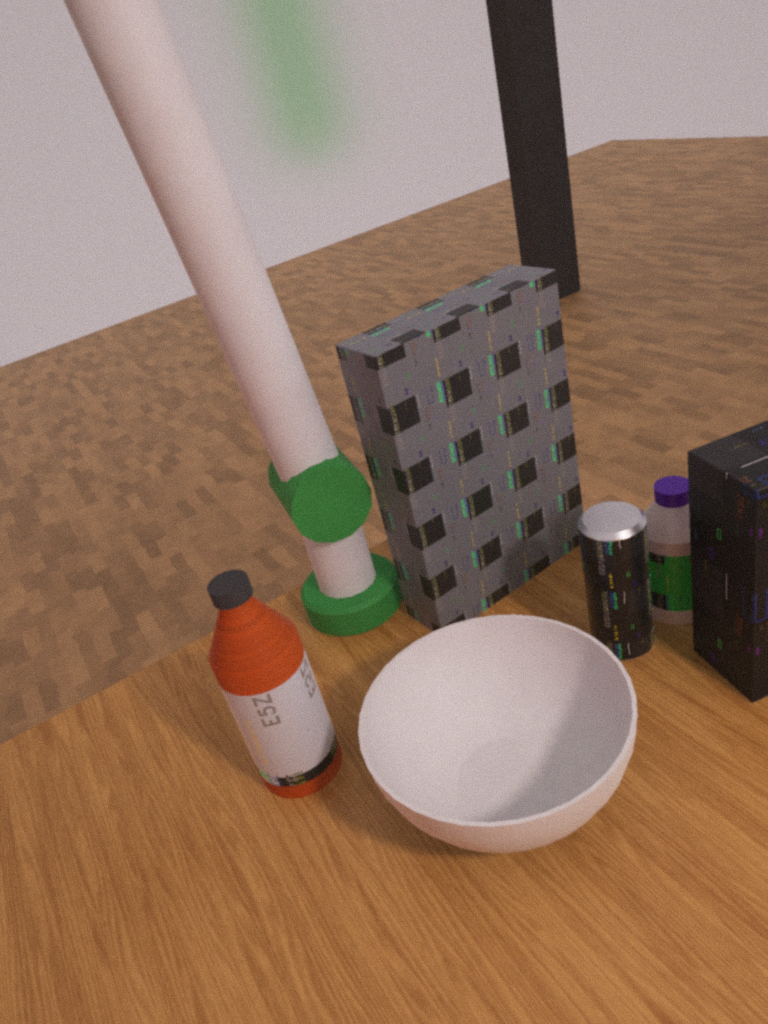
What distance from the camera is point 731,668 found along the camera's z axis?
2.032 ft

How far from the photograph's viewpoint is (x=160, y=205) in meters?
0.591

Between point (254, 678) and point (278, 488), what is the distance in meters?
0.225

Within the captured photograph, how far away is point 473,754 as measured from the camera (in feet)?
2.047

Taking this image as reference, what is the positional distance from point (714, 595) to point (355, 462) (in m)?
1.946

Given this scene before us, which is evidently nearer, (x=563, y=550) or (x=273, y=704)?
(x=273, y=704)

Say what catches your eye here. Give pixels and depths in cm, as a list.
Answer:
- box [469, 440]: 68.8 cm
- can [617, 577]: 62.5 cm

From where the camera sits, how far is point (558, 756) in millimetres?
603

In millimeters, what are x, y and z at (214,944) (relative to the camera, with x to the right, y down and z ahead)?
(-116, 297, 542)

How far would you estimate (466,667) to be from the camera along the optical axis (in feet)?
2.129

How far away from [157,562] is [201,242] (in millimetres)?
1776

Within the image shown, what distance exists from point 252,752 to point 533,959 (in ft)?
0.826

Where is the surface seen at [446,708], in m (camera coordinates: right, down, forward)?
(0.051, 0.160, 0.642)

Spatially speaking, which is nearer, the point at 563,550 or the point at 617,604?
the point at 617,604

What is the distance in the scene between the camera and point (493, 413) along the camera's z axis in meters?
0.694

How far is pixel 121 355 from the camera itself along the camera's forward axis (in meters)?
4.144

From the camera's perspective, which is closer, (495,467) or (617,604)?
(617,604)

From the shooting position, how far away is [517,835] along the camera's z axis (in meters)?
0.482
